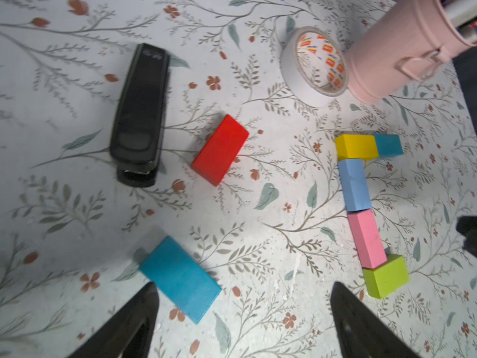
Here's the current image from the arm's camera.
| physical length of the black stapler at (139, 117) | 4.1 in |
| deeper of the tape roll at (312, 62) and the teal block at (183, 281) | the tape roll |
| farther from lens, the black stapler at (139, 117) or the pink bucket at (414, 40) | the pink bucket |
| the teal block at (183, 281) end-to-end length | 2.3 in |
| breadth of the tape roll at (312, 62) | 3.5 in |
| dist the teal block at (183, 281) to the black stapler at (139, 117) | 4.5 in |
